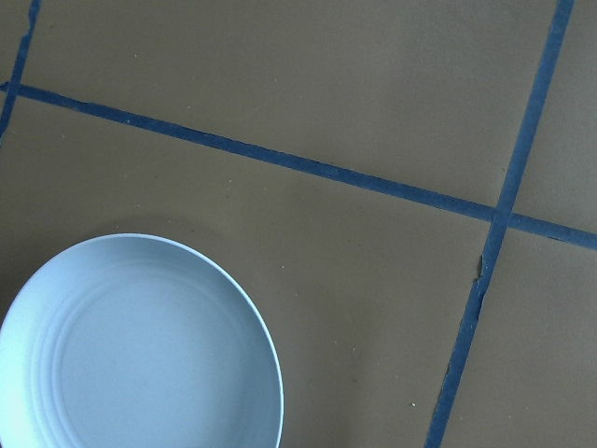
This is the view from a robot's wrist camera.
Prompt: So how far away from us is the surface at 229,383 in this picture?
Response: approximately 318 mm

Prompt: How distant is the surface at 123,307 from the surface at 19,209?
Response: approximately 125 mm

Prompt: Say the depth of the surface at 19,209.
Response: approximately 355 mm

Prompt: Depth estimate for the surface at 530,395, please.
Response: approximately 289 mm

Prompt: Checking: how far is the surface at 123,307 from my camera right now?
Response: approximately 331 mm

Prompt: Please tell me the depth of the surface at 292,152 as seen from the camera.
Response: approximately 319 mm

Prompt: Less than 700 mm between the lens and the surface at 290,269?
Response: yes

